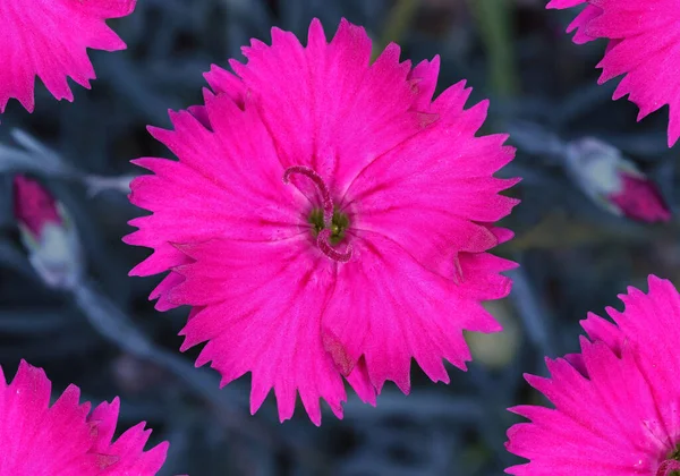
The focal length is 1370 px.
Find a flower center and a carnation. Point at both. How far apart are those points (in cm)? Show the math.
Flower center: pixel (324, 217), depth ≈ 11.1 cm
Carnation: pixel (325, 221), depth ≈ 11.1 cm
Gap across the image ≈ 0.0 cm
Depth gap = 11.1 − 11.1 = 0.0 cm
Straight-line distance = √(gap across the image² + depth gap²) = √(0.0² + 0.0²) = 0.0 cm
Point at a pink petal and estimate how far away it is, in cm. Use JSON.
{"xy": [333, 100], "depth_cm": 11.2}
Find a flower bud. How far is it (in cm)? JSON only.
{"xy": [47, 234], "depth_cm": 12.6}
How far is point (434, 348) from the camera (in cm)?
11.2
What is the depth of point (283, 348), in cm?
11.2
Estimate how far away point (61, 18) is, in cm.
11.2
